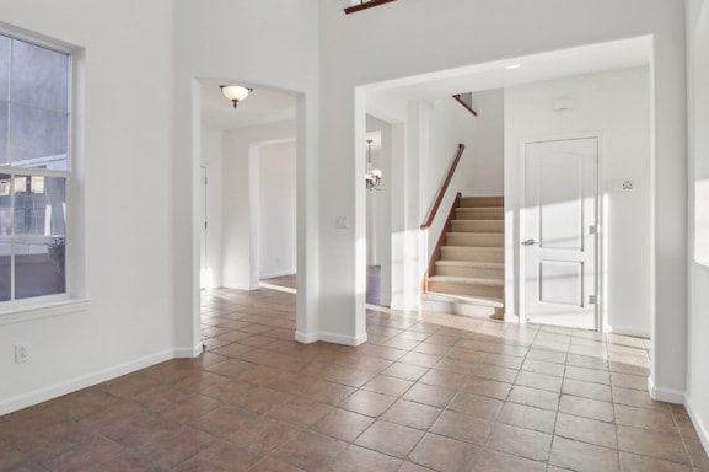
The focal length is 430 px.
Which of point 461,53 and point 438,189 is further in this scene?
point 438,189

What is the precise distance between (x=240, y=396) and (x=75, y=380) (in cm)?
119

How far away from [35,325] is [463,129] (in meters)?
6.63

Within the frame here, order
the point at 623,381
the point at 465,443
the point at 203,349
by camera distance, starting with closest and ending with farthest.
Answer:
the point at 465,443, the point at 623,381, the point at 203,349

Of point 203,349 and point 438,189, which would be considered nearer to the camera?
point 203,349

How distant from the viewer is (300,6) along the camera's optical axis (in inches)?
163

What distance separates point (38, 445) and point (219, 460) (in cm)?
103

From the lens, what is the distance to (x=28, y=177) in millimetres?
2952

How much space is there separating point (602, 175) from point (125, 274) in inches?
182

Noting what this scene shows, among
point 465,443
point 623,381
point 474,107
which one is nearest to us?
point 465,443

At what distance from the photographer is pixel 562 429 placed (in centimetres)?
251

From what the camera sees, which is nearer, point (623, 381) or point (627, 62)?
point (623, 381)

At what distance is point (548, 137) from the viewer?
4.77 metres

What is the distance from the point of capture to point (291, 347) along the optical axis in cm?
408

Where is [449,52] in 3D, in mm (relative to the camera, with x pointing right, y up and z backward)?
(795, 1543, -3606)

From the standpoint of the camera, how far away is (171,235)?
12.2 feet

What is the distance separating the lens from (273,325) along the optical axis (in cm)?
488

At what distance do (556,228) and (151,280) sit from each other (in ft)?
13.5

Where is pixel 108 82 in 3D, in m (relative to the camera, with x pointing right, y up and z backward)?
(-1.84, 1.15, -3.23)

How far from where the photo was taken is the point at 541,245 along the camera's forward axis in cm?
487

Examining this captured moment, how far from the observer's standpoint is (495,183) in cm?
821

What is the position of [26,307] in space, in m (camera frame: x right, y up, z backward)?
(-2.14, -0.47, -2.83)

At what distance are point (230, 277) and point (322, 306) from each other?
3522mm
